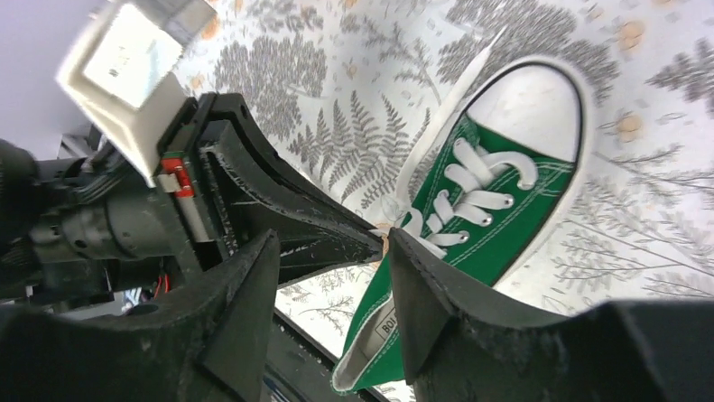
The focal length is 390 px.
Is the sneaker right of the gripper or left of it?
right

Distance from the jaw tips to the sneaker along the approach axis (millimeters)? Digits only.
70

